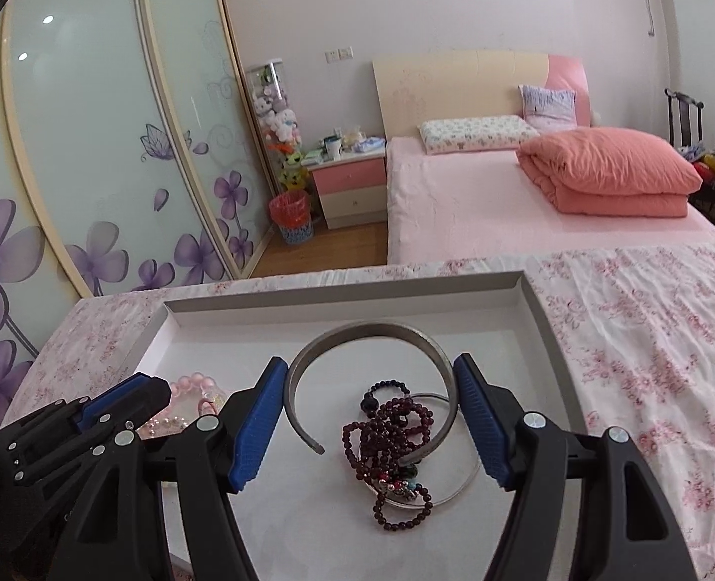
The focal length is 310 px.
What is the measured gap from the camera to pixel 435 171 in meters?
1.29

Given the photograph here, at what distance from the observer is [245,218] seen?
1.81 metres

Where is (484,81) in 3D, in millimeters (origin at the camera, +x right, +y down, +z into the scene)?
(798, -1329, 1516)

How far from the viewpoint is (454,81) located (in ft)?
5.10

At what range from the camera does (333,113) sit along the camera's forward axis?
6.045ft

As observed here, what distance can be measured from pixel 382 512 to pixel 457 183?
4.037 ft

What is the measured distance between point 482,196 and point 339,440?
1.08m

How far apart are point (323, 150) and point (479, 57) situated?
3.980 ft

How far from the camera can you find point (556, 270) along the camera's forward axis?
24.2 centimetres

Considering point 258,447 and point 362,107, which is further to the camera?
point 362,107

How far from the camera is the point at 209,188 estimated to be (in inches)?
56.86

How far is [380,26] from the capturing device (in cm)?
142.6

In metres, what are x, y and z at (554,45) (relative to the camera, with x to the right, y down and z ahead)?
(1.325, -1.671, 1.270)

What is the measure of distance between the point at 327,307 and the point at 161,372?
0.17m

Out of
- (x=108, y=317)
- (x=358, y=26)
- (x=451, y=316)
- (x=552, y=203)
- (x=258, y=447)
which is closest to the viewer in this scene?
(x=258, y=447)

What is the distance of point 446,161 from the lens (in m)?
1.36

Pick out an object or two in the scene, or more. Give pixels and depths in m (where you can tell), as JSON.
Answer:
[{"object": "pink floral cloth", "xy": [663, 337]}, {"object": "dark red bead string", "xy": [393, 432]}, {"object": "tray", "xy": [352, 302], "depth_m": 0.239}, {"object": "grey headband", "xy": [373, 335], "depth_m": 0.137}, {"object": "silver bangle", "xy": [465, 477]}]

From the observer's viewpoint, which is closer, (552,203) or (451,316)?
(451,316)
